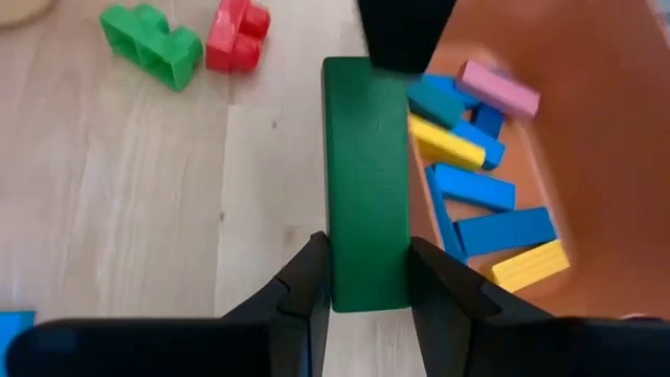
Operator: Which side of the photo is the yellow bar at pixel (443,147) not on, right or left?
Robot: Left
Operator: For a grab at the centre of this view, which way would the grab be too far relative to the yellow bar, right or left?
Robot: Left
Operator: A horizontal scan of the image sees the green bar block at pixel (363,93) before the pink block at pixel (506,94). At which edge, left or right, does the scan finish?
Robot: Right
Operator: After a 180-degree roll of the camera about its lens axis, is the green bar block at pixel (363,93) pictured to the left or right of the pink block at pixel (506,94)?
Robot: Right
Operator: Does `assert z(the green bar block at pixel (363,93)) >= z(the yellow bar)` pass, with z the distance along the camera's optical axis?
Robot: No
